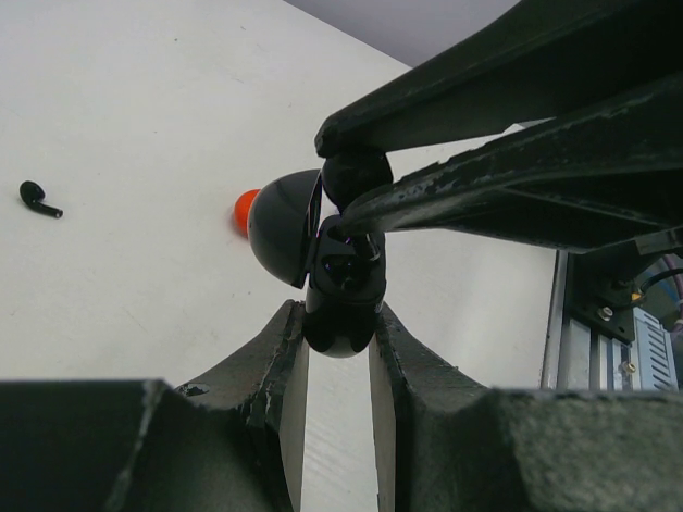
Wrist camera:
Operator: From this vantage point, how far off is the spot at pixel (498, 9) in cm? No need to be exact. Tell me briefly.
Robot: 63 cm from the camera.
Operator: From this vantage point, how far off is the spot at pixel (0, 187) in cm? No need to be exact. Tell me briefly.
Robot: 30 cm from the camera.
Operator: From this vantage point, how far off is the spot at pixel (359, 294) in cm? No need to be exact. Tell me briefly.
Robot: 11 cm from the camera.
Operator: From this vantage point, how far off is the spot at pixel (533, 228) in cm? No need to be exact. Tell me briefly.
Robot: 11 cm from the camera.
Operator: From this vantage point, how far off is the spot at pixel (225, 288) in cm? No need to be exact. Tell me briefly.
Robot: 31 cm from the camera.
